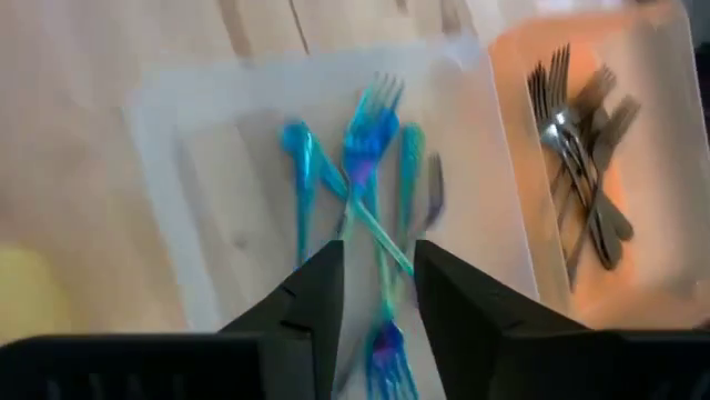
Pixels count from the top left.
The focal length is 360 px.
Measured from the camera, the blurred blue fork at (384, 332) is 24.1 cm away.
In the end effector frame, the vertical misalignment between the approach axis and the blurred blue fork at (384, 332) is 11.3 cm down.
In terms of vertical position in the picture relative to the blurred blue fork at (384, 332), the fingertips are further up.
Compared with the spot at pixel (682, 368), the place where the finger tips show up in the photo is higher.
